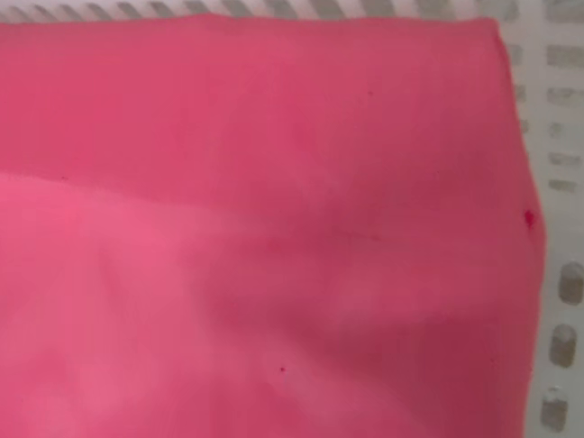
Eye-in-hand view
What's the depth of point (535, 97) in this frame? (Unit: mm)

141 mm, roughly.

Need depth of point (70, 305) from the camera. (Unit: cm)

Its depth is about 15.8 cm.

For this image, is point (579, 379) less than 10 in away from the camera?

yes

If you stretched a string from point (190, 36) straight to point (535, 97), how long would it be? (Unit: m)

They're about 0.078 m apart.

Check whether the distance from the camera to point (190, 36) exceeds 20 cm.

no

